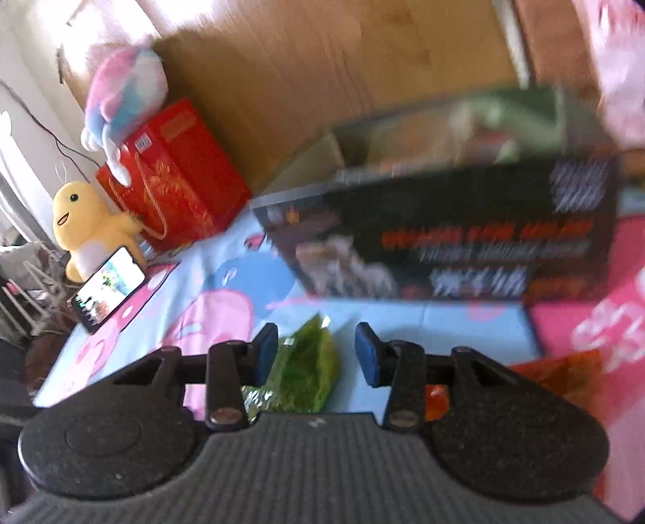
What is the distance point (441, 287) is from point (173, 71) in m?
0.47

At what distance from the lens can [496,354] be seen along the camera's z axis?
112 mm

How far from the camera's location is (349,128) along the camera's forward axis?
0.24 metres

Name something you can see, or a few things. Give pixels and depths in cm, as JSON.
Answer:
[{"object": "blanket", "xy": [403, 319], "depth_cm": 15.4}, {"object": "green packet", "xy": [306, 371], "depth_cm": 13.7}]

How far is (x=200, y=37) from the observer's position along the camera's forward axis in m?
0.31

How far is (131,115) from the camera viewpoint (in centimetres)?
31.6

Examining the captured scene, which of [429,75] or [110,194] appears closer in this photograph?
[429,75]

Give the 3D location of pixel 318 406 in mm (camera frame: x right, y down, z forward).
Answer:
(2, 68, 128)

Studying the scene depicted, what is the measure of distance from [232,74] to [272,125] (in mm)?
95

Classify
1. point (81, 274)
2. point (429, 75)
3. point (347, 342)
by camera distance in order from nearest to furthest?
point (347, 342)
point (429, 75)
point (81, 274)

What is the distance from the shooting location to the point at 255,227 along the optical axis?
341mm

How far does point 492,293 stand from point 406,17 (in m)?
0.29

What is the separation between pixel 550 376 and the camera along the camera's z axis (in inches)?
3.27

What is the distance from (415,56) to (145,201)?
1.403ft

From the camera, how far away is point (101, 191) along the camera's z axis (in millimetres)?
422

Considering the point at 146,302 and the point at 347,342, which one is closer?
the point at 347,342

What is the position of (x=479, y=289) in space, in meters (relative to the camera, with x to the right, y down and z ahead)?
(0.084, 0.016, 0.137)

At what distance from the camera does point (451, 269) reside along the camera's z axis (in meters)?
0.14
